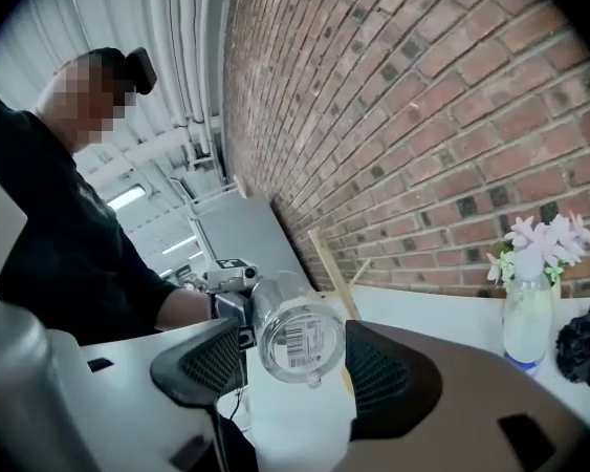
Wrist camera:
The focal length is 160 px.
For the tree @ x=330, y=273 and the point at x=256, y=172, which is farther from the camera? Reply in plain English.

The point at x=256, y=172 lies farther out.

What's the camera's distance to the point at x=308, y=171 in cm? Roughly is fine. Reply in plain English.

It's about 70 centimeters away.

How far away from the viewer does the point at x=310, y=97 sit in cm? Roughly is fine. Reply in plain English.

47 centimeters, roughly.

